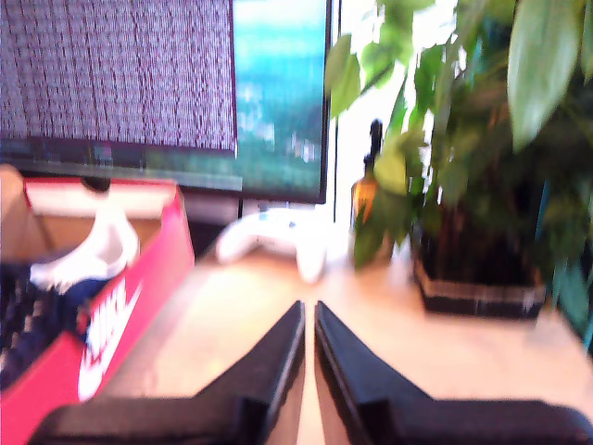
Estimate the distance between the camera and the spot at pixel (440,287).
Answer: 45.0 cm
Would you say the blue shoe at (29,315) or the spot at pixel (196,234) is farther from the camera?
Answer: the spot at pixel (196,234)
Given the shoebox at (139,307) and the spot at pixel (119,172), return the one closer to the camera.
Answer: the shoebox at (139,307)
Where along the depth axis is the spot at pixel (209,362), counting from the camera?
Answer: 40.9 cm
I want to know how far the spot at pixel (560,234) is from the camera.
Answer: 40.5 cm
